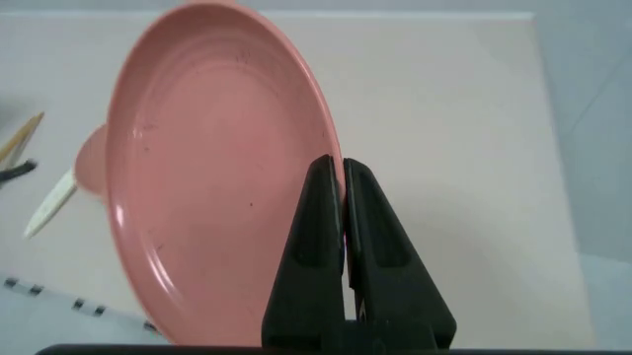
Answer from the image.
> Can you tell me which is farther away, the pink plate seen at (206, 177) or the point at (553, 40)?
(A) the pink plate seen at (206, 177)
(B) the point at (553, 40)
B
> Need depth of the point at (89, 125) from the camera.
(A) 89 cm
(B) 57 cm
B
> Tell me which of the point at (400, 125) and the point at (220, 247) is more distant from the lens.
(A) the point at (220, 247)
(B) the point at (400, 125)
B
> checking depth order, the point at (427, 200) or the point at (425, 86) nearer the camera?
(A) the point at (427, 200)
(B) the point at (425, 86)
A
